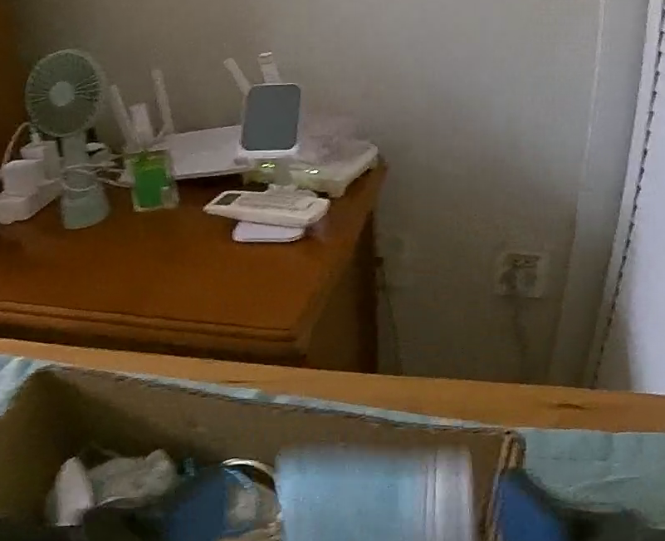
Prompt: I want to know how far pixel column 502, row 87 is from the camera. Roughly is fine. Reply in plain English.
Response: Approximately 75 centimeters.

Prompt: pixel column 193, row 73 or pixel column 145, row 134 nearer to camera
Reply in plain English.
Response: It looks like pixel column 145, row 134 is nearer.

Prompt: Distance of pixel column 193, row 387 relative to pixel column 339, row 317? Roughly is fine. Reply in plain English.
Response: 42 centimeters

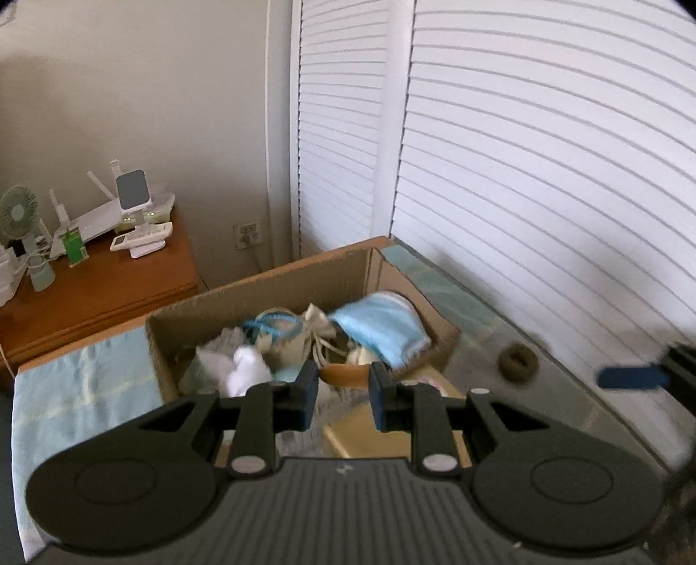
Prompt: I want to know how far pixel column 511, row 241 is from the camera. Roughly is fine. Reply in plain English.
Response: Approximately 33 centimeters.

Prompt: pixel column 607, row 286 or pixel column 145, row 432 nearer to camera
Reply in plain English.
Response: It looks like pixel column 145, row 432 is nearer.

Prompt: Distance of pixel column 239, row 275 relative to pixel column 193, row 197? Roughly is fine. Reply in plain English.
Response: 30 centimeters

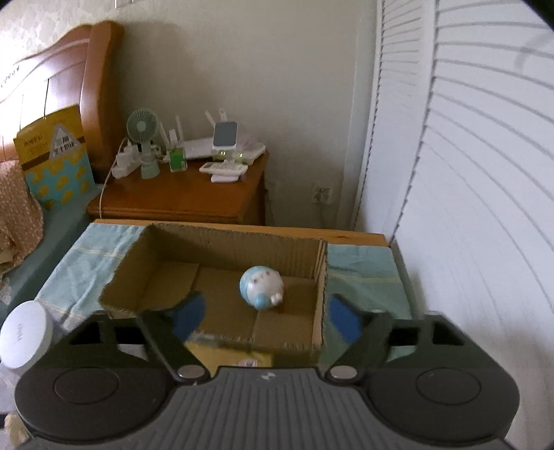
Prompt: I want to know how far pixel column 439, row 391 is from the camera. Roughly is fine. Reply in plain English.
Response: Approximately 4 centimeters.

Prompt: pixel column 414, row 139 or pixel column 487, row 249 nearer to camera
Reply in plain English.
Response: It looks like pixel column 487, row 249 is nearer.

Prompt: Distance of pixel column 414, row 139 relative to pixel column 367, row 251? Roughly is fine. Reply in plain English.
Response: 19 centimeters

